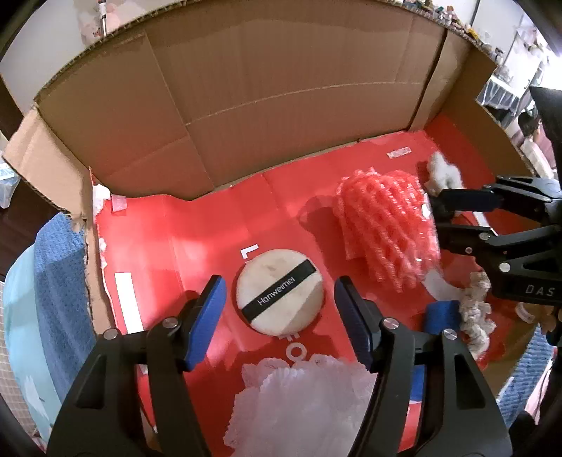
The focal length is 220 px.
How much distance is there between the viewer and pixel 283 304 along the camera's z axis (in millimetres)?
122

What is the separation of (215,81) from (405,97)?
0.533 feet

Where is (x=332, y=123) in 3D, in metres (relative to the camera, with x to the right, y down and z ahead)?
(0.041, -0.078, 0.152)

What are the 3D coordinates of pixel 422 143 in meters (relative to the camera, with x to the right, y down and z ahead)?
(0.161, -0.091, 0.193)

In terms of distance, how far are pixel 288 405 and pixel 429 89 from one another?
26.1cm

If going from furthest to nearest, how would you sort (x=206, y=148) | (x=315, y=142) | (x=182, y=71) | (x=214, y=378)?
(x=315, y=142)
(x=206, y=148)
(x=214, y=378)
(x=182, y=71)

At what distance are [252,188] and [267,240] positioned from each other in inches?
1.69

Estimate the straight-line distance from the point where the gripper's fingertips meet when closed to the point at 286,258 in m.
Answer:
0.015

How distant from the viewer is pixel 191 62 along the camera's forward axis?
2.89 inches

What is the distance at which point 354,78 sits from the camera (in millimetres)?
117

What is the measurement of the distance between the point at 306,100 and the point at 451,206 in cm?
14.2

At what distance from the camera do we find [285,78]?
10.3 centimetres

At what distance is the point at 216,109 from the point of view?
0.341ft

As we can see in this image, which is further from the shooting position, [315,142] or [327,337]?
[315,142]

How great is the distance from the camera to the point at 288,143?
0.508 feet

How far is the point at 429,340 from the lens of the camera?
0.207 feet

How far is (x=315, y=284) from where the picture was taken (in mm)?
127

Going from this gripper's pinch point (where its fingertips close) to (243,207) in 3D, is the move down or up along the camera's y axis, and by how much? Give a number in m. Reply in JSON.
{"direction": "up", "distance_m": 0.047}

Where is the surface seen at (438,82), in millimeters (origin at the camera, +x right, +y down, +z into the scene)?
(157, -139, 135)

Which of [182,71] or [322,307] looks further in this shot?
[322,307]

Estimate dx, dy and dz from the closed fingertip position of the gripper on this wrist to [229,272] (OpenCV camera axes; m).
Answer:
(-0.033, -0.003, 0.008)

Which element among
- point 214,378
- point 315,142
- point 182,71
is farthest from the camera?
point 315,142

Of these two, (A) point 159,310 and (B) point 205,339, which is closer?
(B) point 205,339

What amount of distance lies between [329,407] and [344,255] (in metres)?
0.099

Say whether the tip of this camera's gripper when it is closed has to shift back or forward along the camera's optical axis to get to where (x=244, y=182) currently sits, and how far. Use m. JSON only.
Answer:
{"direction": "forward", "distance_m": 0.036}

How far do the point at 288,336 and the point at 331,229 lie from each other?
3.10 inches

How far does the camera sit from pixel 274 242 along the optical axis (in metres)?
0.148
